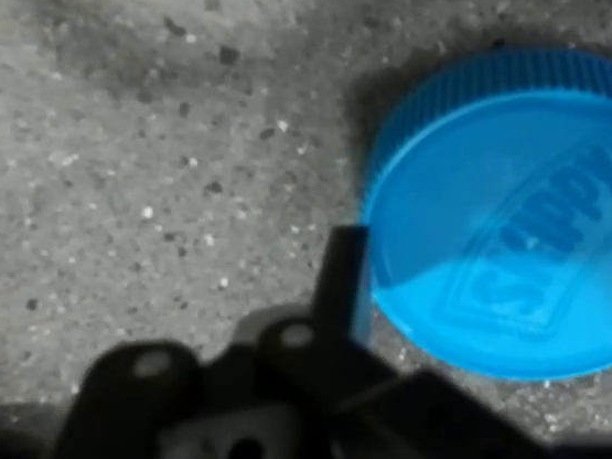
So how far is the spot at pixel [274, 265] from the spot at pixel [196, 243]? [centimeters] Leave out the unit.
1.8
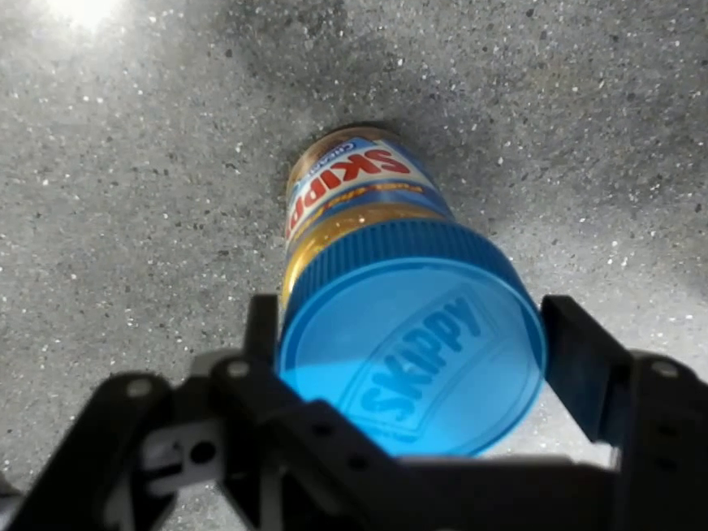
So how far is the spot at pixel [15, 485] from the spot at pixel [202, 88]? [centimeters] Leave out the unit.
30.4
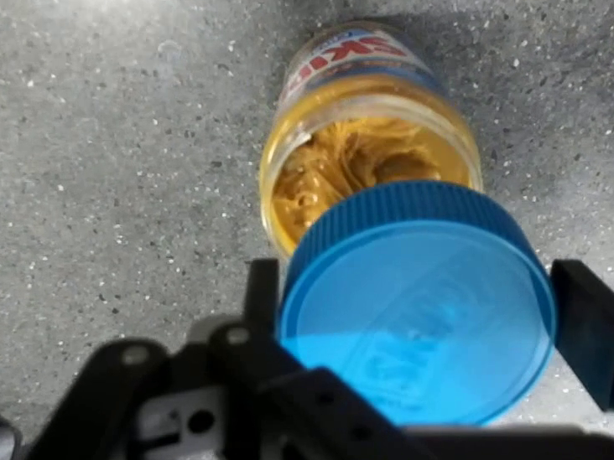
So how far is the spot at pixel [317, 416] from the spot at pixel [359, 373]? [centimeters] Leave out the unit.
8.2
